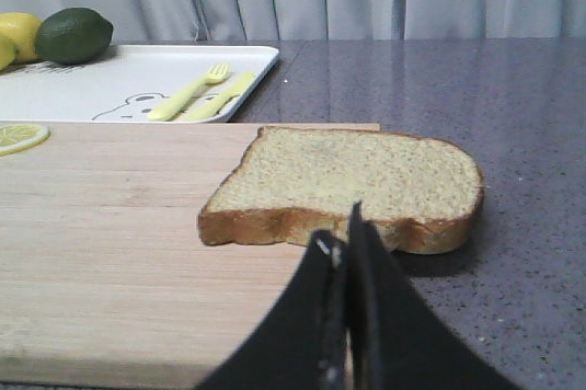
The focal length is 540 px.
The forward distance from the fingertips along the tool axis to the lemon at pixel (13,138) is 0.272 meters.
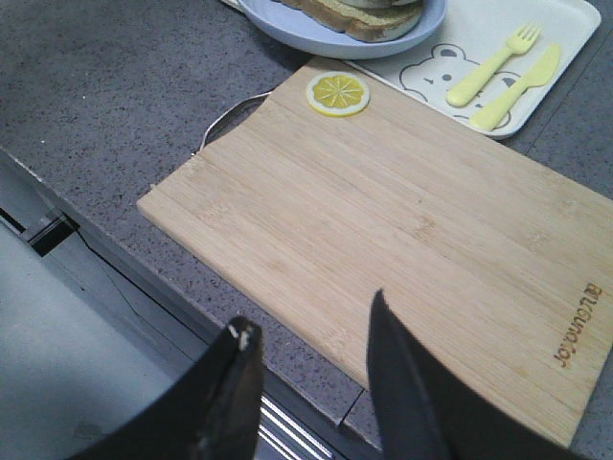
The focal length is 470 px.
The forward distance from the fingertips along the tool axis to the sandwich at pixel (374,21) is 0.403 meters.
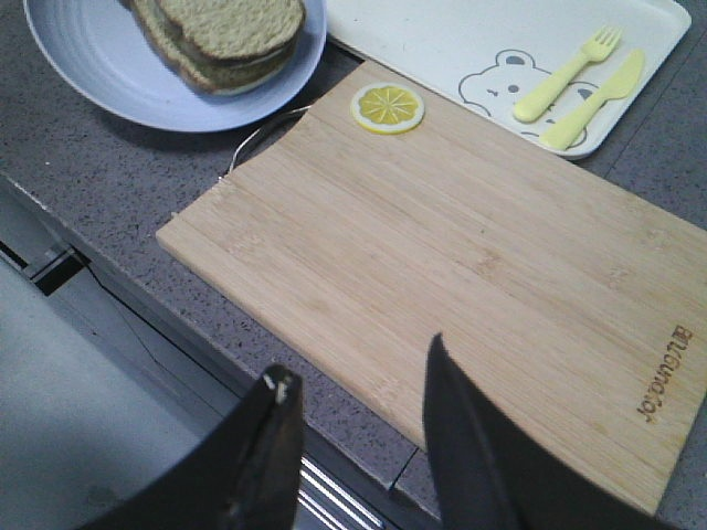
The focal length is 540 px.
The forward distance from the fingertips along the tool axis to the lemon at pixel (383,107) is 0.347 meters.
